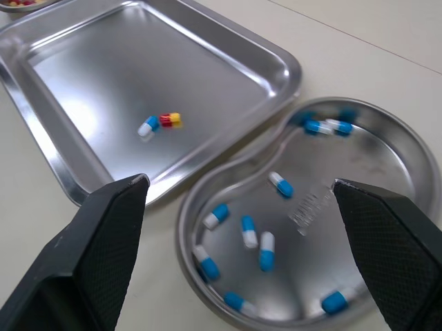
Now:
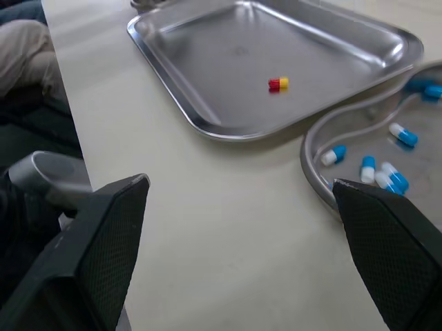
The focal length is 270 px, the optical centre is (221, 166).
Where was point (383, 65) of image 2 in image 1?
[273, 88]
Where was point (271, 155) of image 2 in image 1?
[156, 217]
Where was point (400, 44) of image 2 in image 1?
[285, 68]
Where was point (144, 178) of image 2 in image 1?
on the gripper
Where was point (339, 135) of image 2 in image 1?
[221, 191]
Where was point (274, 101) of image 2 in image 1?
[163, 140]
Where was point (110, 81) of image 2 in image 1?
out of view
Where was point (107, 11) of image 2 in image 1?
out of view
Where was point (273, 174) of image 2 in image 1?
[158, 241]
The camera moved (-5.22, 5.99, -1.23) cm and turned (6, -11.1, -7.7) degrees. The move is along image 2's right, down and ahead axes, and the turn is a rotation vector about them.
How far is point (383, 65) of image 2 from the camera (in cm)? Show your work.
In image 1: (273, 88)
Lens distortion: small
Without the rotation = (273, 88) rotated by (-6, 11.1, 7.7) degrees = (337, 126)
Parallax in y = 126 − 65 = 61 px
Pixels from centre = 126 − 166 = -40 px
Depth = (focal length × move down − pixels from centre × move ahead) ÷ parallax = (270 × 5.99 − (-40) × (-1.23)) ÷ 61 = (1617.3 − 49.2) ÷ 61 = 1568.1 ÷ 61 = 25.7 cm
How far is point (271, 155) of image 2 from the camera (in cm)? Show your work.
In image 1: (156, 217)
Lens distortion: small
Without the rotation = (156, 217) rotated by (-6, 11.1, 7.7) degrees = (200, 239)
Parallax in y = 239 − 155 = 84 px
Pixels from centre = 239 − 166 = 73 px
Depth = (focal length × move down − pixels from centre × move ahead) ÷ parallax = (270 × 5.99 − 73 × (-1.23)) ÷ 84 = (1617.3 − (-89.79)) ÷ 84 = 1707.09 ÷ 84 = 20.3 cm
